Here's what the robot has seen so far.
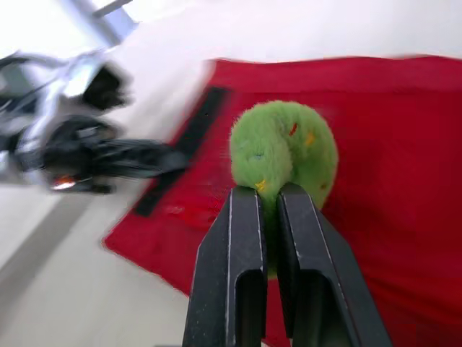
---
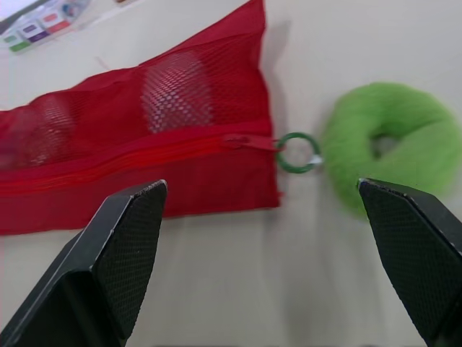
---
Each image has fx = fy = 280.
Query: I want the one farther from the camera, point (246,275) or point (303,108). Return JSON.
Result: {"result": "point (303,108)"}
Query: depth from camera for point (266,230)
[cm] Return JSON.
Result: {"result_cm": 14.0}
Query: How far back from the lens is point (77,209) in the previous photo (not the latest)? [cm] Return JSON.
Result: {"result_cm": 28.1}
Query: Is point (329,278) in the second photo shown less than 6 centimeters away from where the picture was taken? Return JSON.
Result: {"result": false}
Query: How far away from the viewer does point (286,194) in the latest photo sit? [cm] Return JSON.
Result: {"result_cm": 14.7}
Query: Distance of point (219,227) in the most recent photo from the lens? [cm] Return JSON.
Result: {"result_cm": 14.9}
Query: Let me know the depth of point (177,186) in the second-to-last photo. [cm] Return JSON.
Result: {"result_cm": 20.8}
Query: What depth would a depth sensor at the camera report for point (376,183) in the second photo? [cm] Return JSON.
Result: {"result_cm": 9.2}
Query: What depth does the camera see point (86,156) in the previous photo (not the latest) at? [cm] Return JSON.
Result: {"result_cm": 21.4}
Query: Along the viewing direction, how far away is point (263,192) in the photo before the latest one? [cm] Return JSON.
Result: {"result_cm": 8.4}
